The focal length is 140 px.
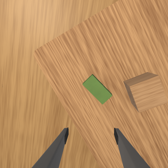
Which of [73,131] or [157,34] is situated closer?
[157,34]

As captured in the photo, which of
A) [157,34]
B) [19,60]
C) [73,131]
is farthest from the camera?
[73,131]

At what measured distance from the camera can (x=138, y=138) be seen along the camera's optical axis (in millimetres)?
331

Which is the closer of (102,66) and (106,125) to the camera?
(102,66)

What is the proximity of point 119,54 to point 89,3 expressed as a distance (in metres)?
0.123

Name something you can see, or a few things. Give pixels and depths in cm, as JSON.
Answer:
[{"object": "cube", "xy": [145, 91], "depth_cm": 25.2}, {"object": "block", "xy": [97, 89], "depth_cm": 29.6}]

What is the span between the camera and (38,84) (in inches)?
12.85

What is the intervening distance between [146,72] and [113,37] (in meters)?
0.105

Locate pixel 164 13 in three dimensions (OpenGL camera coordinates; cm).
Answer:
(16.4, 14.3, -27.5)

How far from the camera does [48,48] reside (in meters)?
0.306

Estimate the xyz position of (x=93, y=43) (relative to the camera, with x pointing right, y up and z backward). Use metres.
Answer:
(0.021, 0.088, -0.297)

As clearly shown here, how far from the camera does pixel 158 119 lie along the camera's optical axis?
318 mm

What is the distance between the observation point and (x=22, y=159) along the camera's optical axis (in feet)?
1.214

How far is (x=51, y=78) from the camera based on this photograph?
0.319 meters

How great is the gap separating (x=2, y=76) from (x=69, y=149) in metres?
0.242

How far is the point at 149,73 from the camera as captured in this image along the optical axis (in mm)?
278

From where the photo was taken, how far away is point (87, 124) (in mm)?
334

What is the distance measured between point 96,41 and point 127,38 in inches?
2.56
